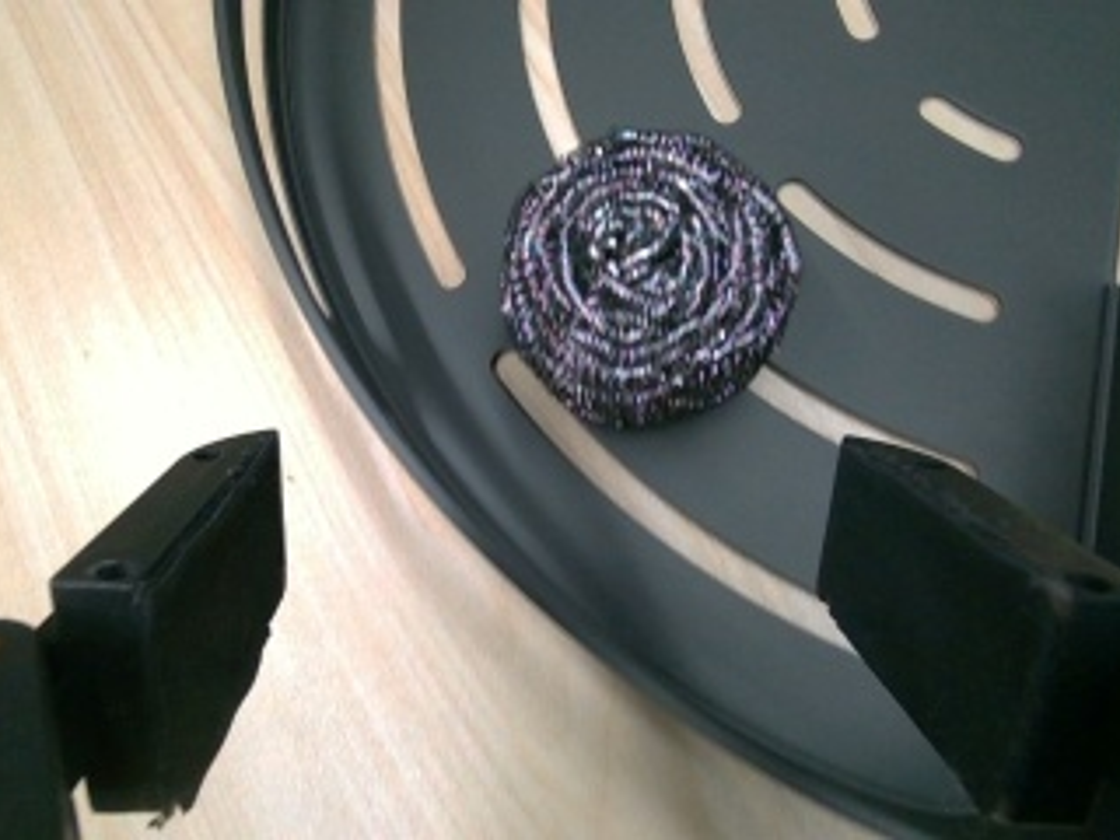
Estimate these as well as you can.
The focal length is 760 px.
Question: Say which is more distant from the camera: the coiled steel-wool scourer at (649, 278) or the dark quarter-round slotted tray at (1002, 54).
Answer: the dark quarter-round slotted tray

